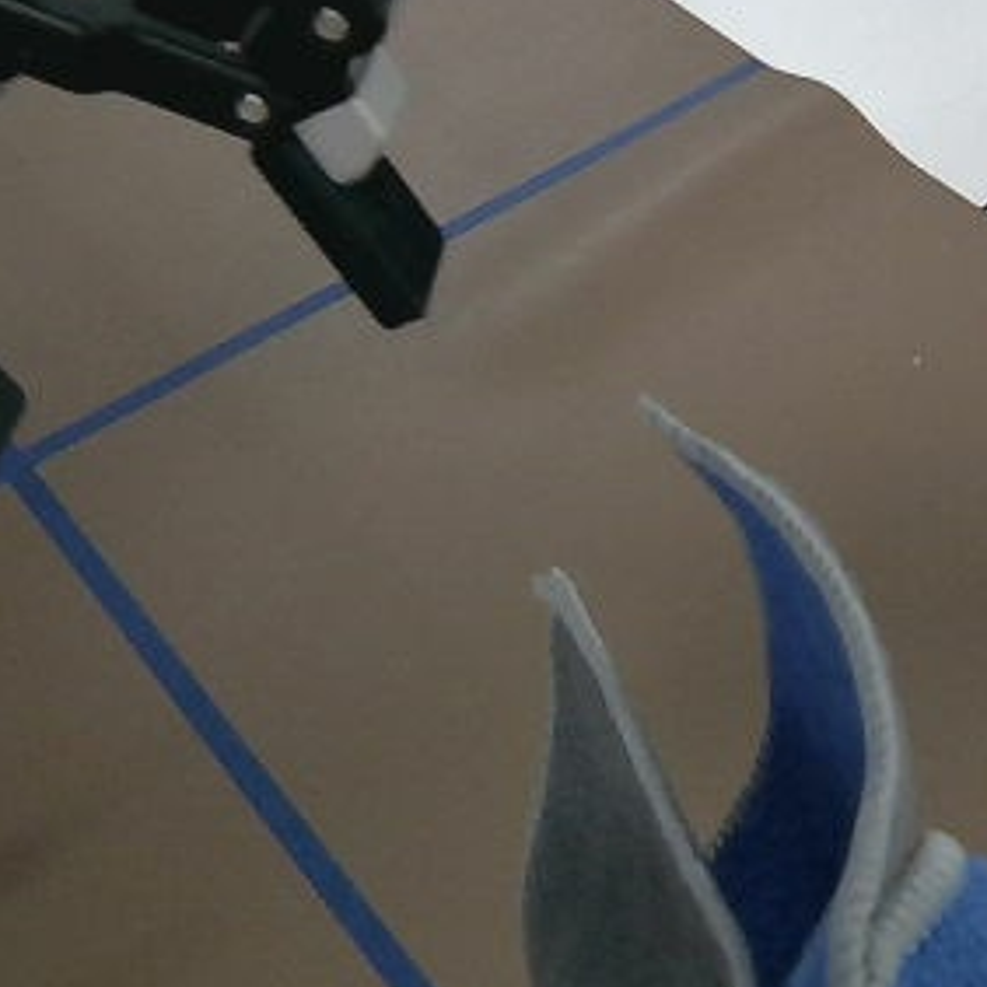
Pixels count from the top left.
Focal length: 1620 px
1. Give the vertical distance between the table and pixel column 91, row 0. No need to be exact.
341 mm
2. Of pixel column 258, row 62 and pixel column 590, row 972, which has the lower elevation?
pixel column 590, row 972
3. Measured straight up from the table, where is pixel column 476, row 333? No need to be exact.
0 mm
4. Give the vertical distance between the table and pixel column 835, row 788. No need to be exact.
316 mm
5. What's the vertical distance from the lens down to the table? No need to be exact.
499 mm
